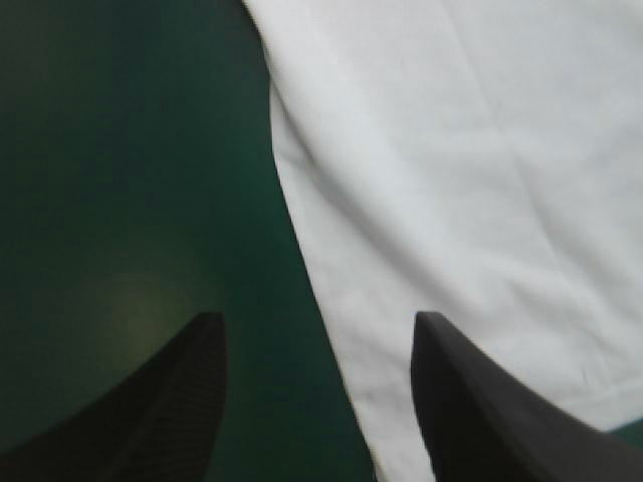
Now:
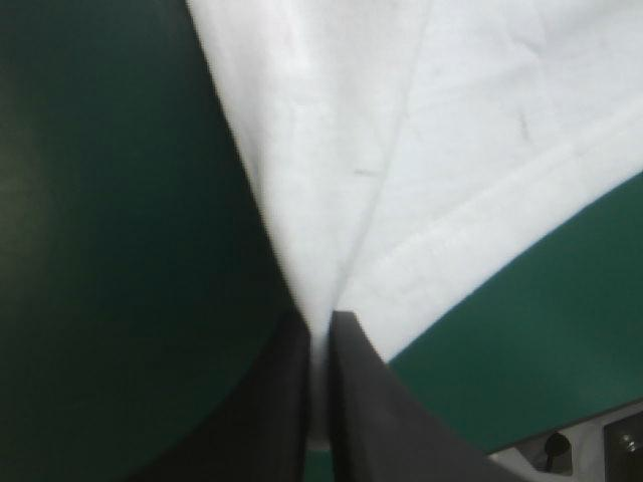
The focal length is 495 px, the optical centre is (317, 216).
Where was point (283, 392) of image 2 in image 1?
on the gripper
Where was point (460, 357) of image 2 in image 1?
out of view
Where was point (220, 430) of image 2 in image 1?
on the gripper
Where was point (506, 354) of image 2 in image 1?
out of view
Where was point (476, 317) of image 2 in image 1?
out of view
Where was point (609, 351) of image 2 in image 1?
out of view
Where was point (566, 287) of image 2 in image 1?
out of view
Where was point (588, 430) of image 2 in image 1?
out of view
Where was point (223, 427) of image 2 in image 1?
on the gripper
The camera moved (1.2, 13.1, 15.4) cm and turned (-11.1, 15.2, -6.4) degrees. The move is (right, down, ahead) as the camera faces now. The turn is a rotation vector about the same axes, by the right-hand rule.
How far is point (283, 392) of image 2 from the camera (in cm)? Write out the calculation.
Same point in image 1: it moves with the camera, so can't triangulate
Depth ≈ 8.1 cm
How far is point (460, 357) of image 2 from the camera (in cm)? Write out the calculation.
Same point in image 1: out of view, so can't triangulate
Depth ≈ 16.9 cm
